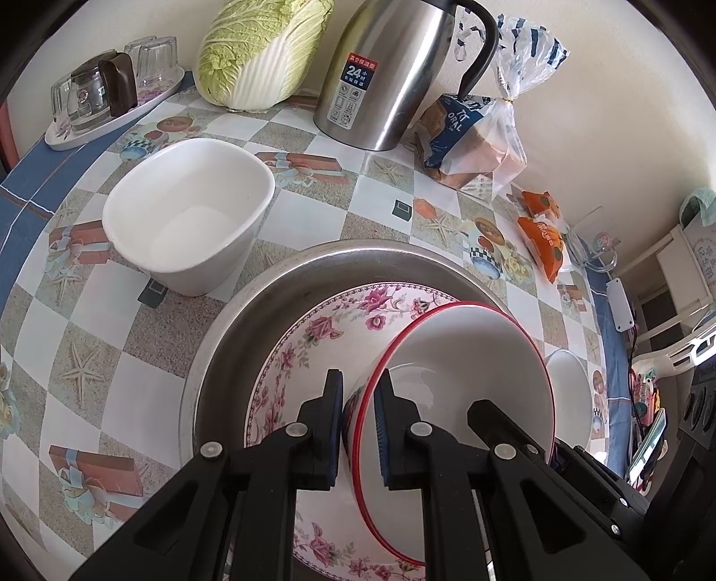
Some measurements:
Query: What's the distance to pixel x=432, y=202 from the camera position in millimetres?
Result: About 298 mm.
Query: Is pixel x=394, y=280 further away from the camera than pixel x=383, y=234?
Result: Nope.
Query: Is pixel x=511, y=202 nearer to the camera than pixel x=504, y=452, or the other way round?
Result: Pixel x=504, y=452.
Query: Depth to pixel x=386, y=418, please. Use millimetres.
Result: About 85 mm.
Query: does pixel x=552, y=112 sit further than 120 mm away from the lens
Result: Yep.
